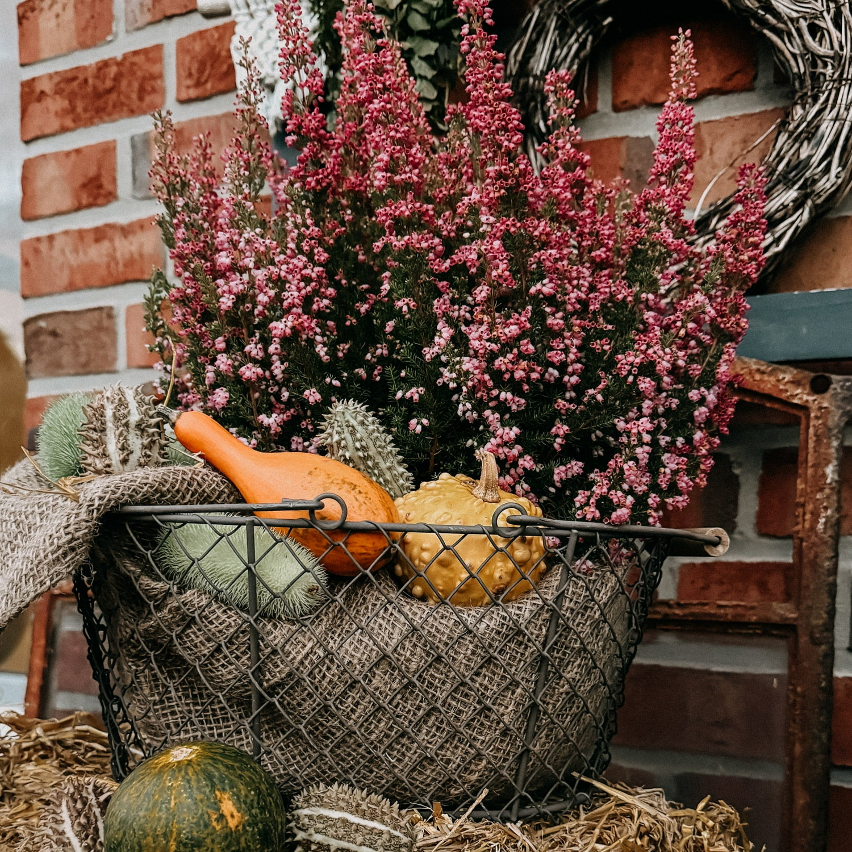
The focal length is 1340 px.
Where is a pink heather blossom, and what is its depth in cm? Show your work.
Position in the image: (456, 281)
Opposite edges: (153, 183), (733, 358)
Apparent size = √((733 - 153)² + (358 - 183)²) = 606 px
Real size ≈ 41.1 cm
Depth = focal length · real size / apparent size = 1340 · 41.1 / 606 = 90.9 cm
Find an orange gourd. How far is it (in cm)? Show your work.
Position in the image: (296, 487)
Opposite edges: (175, 418), (387, 543)
Apparent size = √((387 - 175)² + (543 - 418)²) = 246 px
Real size ≈ 15.2 cm
Depth = focal length · real size / apparent size = 1340 · 15.2 / 246 = 82.8 cm
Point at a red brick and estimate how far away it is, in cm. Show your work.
Position in the image: (704, 712)
Opposite edges: (622, 707), (784, 717)
Apparent size = √((784 - 622)² + (717 - 707)²) = 162 px
Real size ≈ 12.9 cm
Depth = focal length · real size / apparent size = 1340 · 12.9 / 162 = 106.7 cm
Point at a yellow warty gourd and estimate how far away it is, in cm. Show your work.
Position in the image: (468, 550)
Opposite edges: (420, 485), (516, 596)
Apparent size = √((516 - 420)² + (596 - 485)²) = 147 px
Real size ≈ 9.0 cm
Depth = focal length · real size / apparent size = 1340 · 9.0 / 147 = 82.0 cm
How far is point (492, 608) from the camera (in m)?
0.808
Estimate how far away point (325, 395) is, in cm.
93.1
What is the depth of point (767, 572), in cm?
105.8
